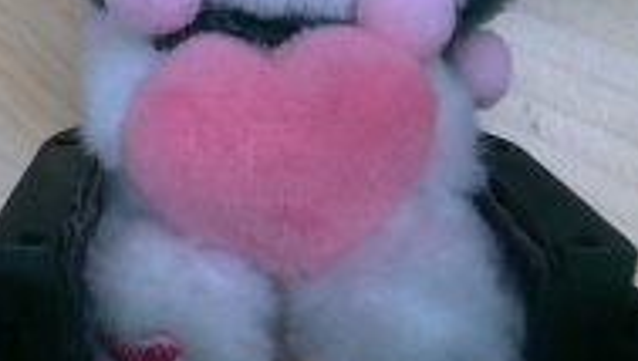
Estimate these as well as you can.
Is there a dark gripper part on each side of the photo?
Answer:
Yes, there is one on the left and one on the right.
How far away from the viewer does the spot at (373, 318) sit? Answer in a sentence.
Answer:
That's 6.3 centimeters.
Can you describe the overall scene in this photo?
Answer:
A fluffy white plush toy with a pink heart on its front fills most of the view. Dark gripper parts sit on its left and right, and a pale wood-look surface shows behind it.
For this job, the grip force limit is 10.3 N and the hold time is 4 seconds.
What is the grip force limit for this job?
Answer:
The grip force limit is 10.3 N.
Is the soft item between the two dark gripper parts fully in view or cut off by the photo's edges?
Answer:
It is cut off by the top and bottom edges of the photo.
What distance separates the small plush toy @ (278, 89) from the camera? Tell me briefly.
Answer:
Roughly 6.1 centimeters.
